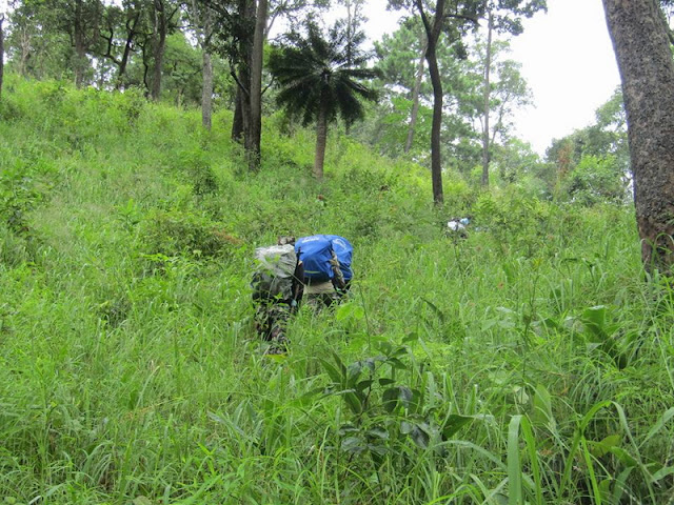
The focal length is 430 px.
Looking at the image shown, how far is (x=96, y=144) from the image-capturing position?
929 centimetres

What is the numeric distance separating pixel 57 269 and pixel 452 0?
11.7 metres

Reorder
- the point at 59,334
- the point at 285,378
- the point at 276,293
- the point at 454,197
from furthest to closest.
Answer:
the point at 454,197
the point at 276,293
the point at 59,334
the point at 285,378

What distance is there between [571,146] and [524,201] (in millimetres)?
4154

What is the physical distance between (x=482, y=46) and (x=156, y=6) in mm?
21380

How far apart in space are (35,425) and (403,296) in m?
2.54

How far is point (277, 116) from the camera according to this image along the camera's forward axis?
16719mm

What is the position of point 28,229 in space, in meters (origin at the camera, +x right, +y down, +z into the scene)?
(-3.16, -0.23, 4.44)

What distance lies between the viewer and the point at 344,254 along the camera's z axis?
4066 millimetres

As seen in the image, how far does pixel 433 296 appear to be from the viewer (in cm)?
342

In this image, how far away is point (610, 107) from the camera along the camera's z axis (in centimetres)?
3400

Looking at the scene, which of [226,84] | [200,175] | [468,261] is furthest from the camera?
[226,84]

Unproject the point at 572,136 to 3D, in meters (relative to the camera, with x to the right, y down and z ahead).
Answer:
(19.91, -9.84, 36.53)

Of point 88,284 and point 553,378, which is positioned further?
point 88,284

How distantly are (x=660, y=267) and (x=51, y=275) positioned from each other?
15.7 ft

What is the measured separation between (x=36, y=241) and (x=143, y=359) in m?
2.71

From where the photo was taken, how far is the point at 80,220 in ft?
18.1

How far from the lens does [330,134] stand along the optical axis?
17953 mm

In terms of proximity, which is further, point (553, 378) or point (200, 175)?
point (200, 175)

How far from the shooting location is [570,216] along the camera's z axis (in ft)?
18.7

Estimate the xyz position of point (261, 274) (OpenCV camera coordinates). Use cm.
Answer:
(-61, 17, 348)

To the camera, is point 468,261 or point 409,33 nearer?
point 468,261

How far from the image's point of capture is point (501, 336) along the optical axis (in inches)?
96.4
